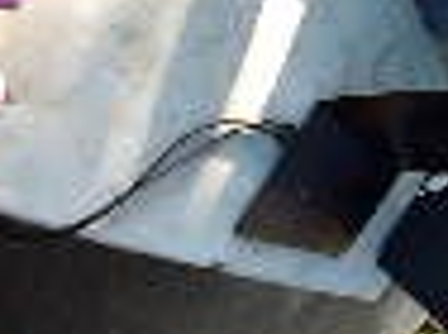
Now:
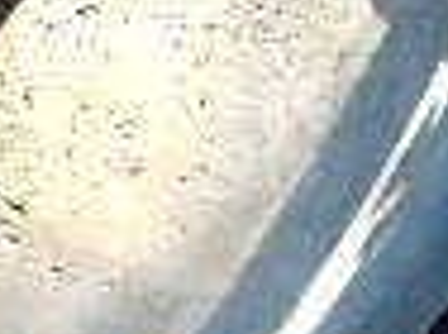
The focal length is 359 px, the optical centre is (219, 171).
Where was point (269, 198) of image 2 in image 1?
out of view
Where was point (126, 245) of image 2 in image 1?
out of view
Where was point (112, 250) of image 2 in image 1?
out of view
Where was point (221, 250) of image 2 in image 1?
out of view
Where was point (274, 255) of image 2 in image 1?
out of view
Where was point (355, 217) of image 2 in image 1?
out of view
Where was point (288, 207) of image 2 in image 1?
out of view
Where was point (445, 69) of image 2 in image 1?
out of view
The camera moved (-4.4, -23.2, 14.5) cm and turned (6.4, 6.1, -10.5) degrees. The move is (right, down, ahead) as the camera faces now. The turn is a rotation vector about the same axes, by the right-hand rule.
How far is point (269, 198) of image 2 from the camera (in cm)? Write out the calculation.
Match in image 1: out of view, so can't triangulate
Depth ~ 21.7 cm
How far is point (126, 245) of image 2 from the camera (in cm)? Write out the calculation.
Match in image 1: out of view, so can't triangulate
Depth ~ 17.8 cm
